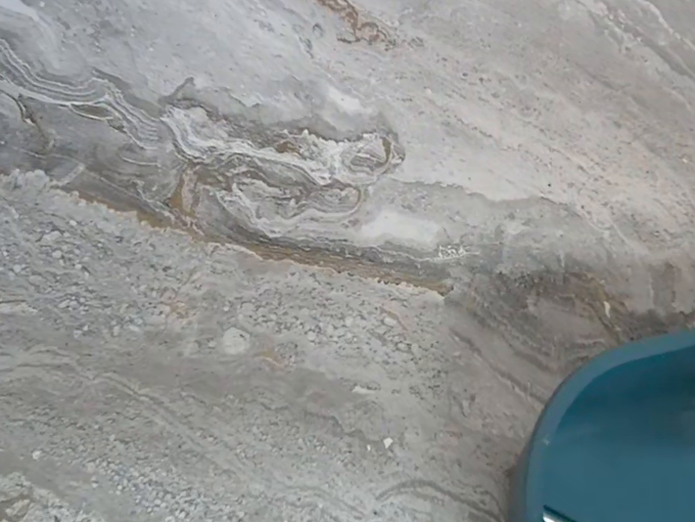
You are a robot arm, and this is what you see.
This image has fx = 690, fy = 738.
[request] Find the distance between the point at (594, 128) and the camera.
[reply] 31.6 cm
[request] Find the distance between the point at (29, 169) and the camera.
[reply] 29.5 cm
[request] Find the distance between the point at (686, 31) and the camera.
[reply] 33.9 cm
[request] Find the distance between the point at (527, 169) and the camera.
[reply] 30.6 cm
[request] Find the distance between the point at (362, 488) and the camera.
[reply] 25.8 cm
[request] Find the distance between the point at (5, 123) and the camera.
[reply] 30.1 cm
